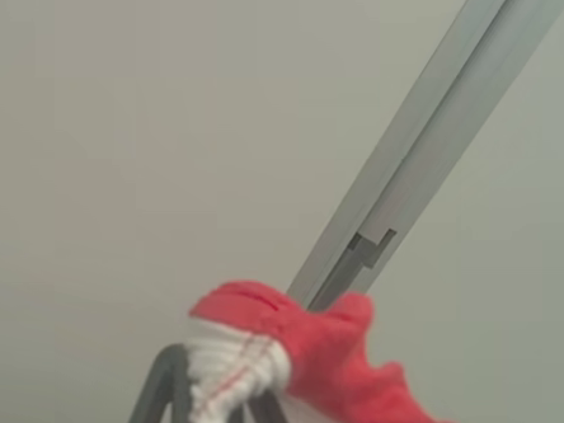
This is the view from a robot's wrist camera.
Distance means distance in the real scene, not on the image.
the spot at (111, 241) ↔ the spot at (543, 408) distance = 49 centimeters
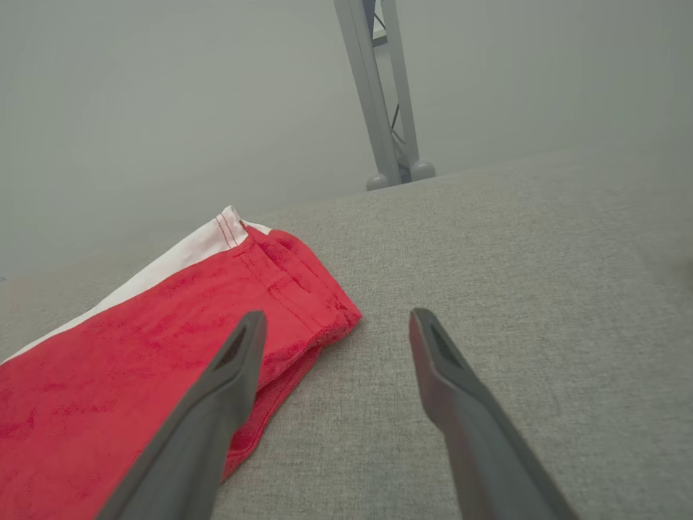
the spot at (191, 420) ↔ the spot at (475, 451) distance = 5 centimeters
